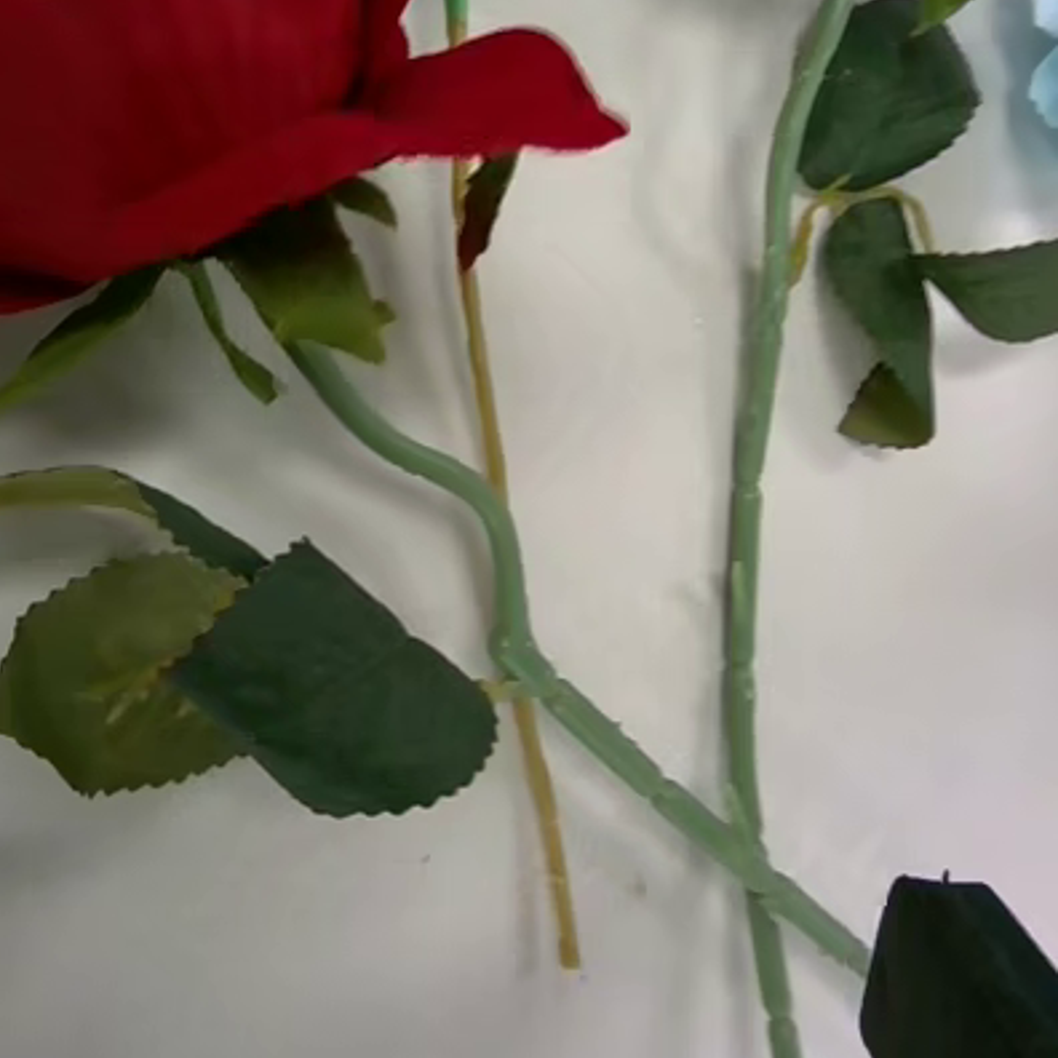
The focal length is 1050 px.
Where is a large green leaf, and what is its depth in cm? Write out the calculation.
Position in the image: (885, 100)
Edges: (859, 190), (926, 32)
Size in pixels = sqrt((926 - 859)^2 + (190 - 32)^2) = 172 px
Actual size ≈ 3.0 cm
Depth = focal length * actual size / size in pixels = 1050 * 3.0 / 172 = 18.3 cm
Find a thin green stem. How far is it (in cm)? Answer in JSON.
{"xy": [511, 645], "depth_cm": 17.1}
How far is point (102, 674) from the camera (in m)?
0.13
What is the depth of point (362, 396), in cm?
15.6
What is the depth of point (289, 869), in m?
0.15
